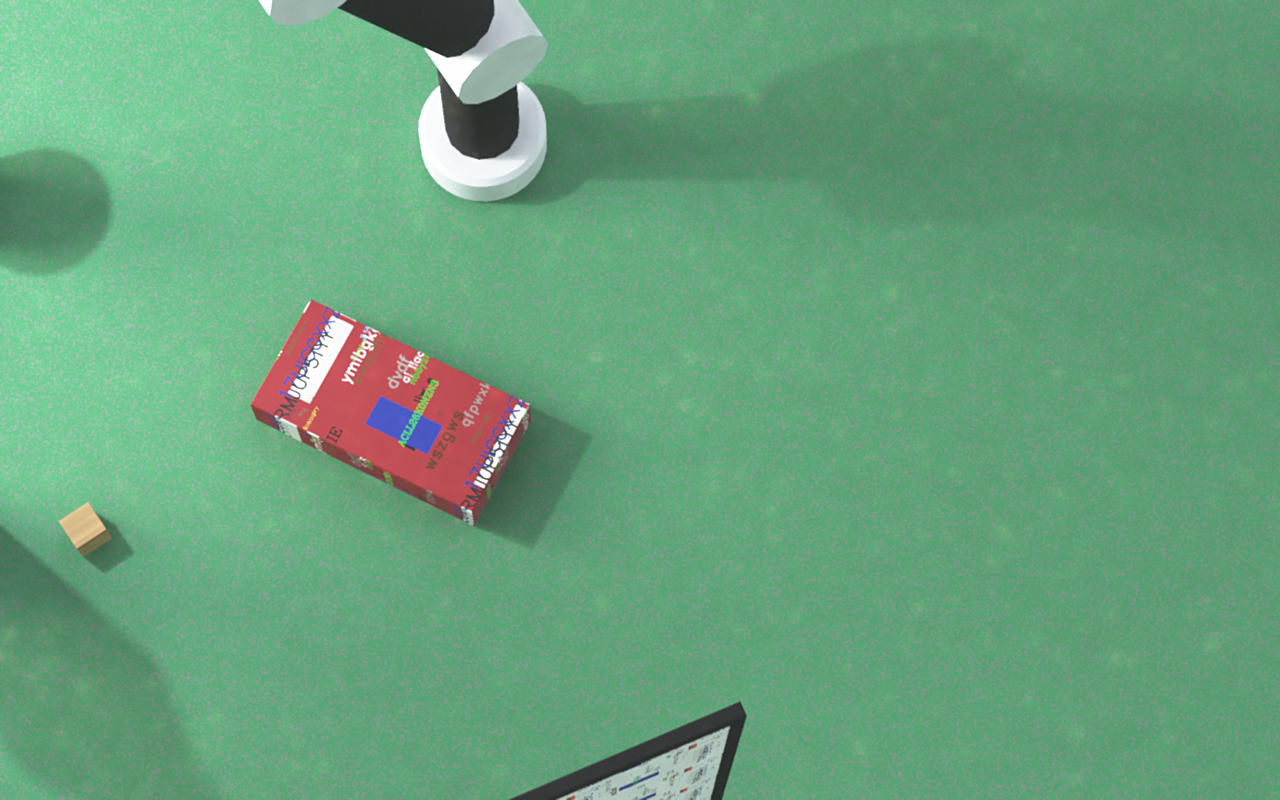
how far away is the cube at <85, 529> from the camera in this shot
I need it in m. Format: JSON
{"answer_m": 1.74}
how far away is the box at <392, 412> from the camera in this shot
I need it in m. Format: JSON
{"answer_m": 1.75}
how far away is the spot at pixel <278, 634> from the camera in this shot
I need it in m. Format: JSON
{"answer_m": 1.74}
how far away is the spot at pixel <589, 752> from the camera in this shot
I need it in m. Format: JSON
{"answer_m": 1.72}
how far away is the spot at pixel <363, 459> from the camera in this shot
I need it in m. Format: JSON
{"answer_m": 1.74}
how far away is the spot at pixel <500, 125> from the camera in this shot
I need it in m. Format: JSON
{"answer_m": 1.77}
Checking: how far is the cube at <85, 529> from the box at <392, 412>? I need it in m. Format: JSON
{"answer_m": 0.22}
